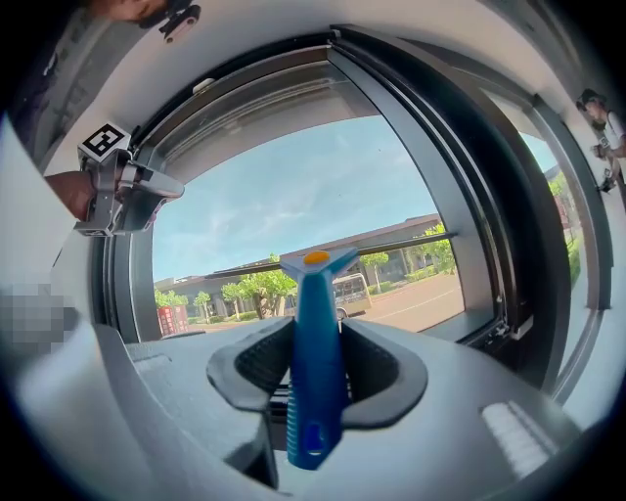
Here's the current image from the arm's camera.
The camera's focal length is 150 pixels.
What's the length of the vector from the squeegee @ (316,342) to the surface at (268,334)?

Looks like 1.2 inches.

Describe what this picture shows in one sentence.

A gripper holds a blue-handled squeegee up to a large window, with trees, a road and a low building outside under a blue sky.

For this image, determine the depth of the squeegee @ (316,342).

About 3.1 inches.

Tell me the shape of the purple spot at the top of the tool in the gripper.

Oval, but it's orange, not purple.

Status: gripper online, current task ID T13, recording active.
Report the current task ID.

The task ID is T13.

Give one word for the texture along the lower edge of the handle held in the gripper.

Ribbed

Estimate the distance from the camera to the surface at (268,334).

Maybe 2.7 inches.

